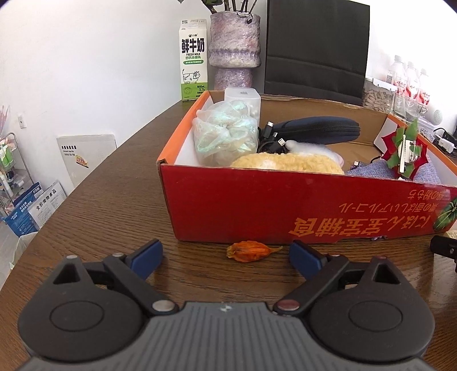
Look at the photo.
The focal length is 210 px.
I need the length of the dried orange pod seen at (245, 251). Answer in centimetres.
3.6 cm

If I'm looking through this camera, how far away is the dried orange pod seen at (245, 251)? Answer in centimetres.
14.8 cm

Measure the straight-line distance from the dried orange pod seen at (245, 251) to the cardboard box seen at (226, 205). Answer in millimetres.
39 mm

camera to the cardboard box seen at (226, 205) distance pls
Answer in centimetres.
13.6 cm

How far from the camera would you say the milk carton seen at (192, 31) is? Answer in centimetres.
42.9 cm

